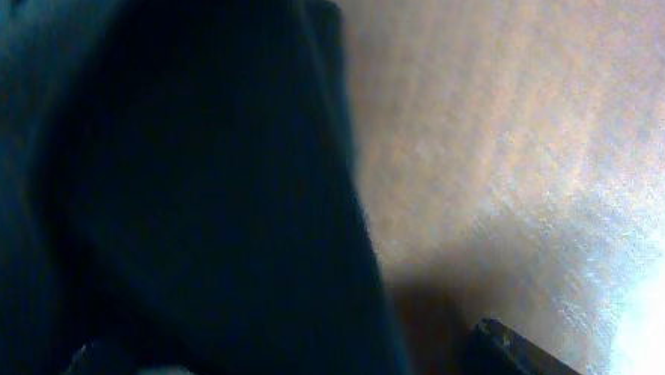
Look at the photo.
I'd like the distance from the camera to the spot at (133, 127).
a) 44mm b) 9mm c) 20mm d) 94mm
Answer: d
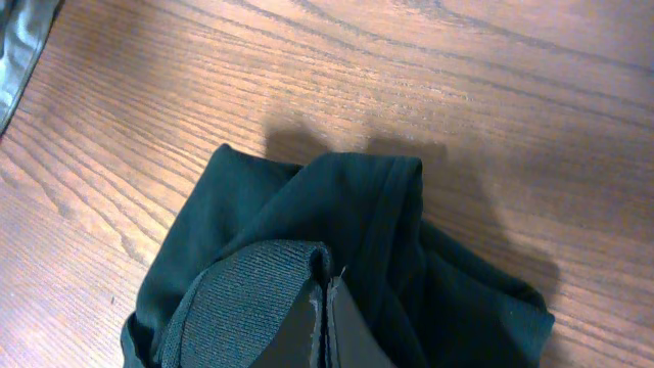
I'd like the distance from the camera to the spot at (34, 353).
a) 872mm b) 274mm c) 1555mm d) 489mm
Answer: b
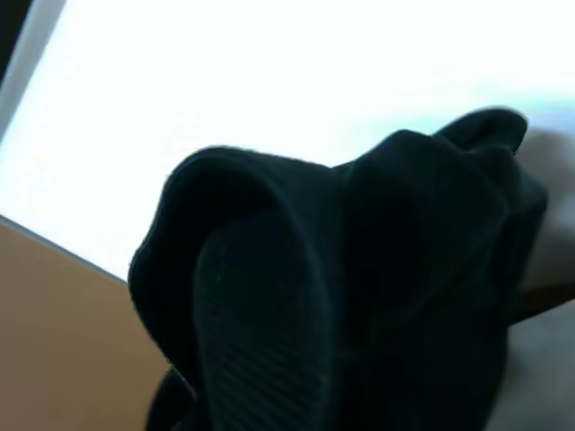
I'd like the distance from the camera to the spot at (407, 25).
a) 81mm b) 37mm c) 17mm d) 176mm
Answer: d
